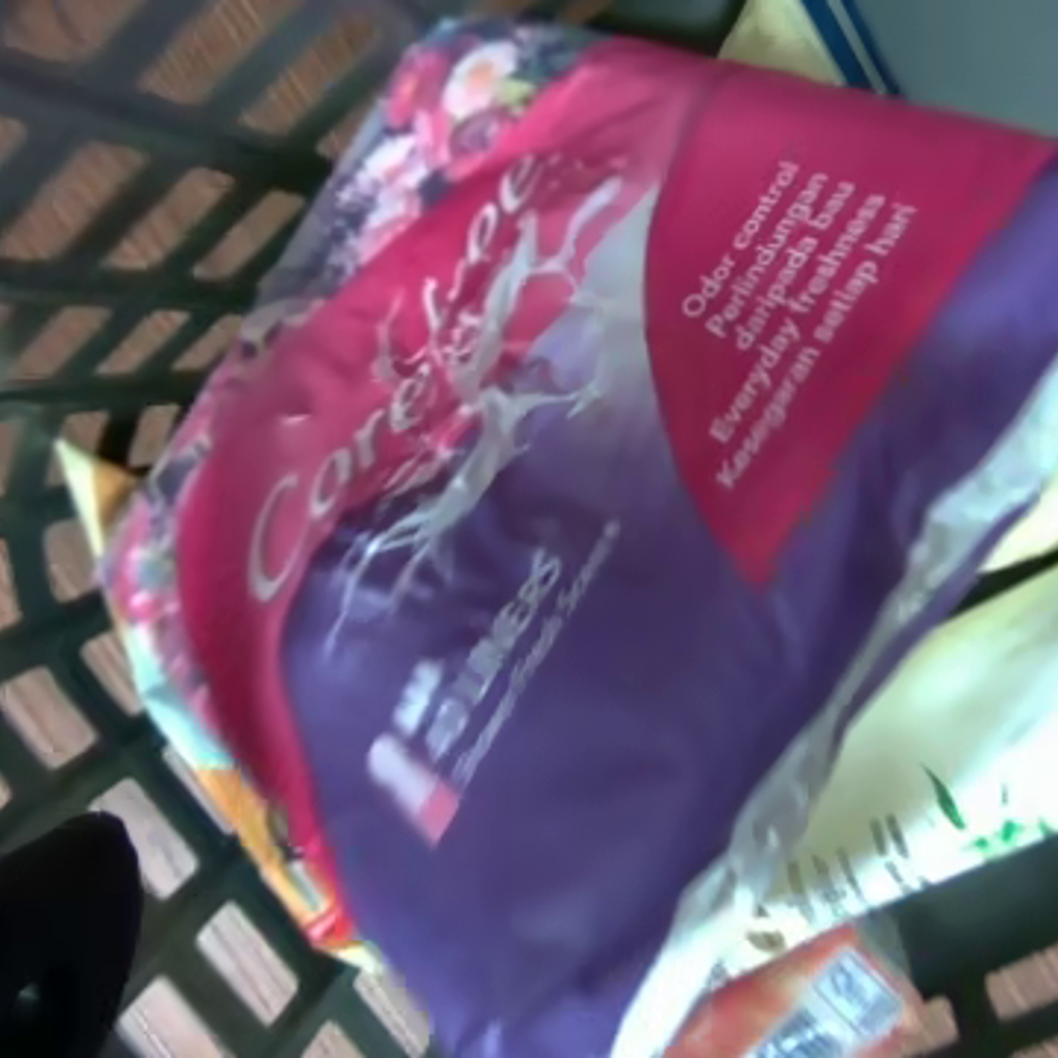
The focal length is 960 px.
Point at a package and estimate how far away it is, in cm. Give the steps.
Position in the image: (697, 324)
Edges: (312, 874), (855, 92)
Span in the image = sqrt((855 - 312)^2 + (874 - 92)^2) = 952 px
Real span ≈ 12.8 cm
Depth = focal length * real span / span in the image = 960 * 12.8 / 952 = 12.9 cm
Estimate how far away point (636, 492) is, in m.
0.121
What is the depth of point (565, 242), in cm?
13.6
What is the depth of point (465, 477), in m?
0.132
